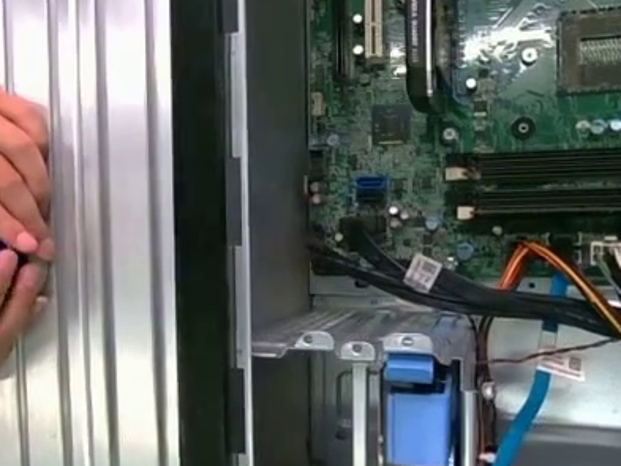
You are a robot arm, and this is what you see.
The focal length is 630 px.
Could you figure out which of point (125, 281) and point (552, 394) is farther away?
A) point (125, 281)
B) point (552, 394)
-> A
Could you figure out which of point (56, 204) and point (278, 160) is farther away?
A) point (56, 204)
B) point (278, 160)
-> A
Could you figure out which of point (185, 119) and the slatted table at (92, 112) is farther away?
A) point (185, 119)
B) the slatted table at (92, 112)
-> B
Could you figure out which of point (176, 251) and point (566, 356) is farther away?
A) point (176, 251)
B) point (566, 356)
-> B
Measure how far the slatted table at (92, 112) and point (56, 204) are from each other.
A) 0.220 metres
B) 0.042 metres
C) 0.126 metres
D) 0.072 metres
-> D
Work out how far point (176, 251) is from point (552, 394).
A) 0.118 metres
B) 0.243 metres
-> B
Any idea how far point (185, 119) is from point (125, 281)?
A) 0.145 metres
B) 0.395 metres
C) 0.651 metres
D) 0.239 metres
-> D
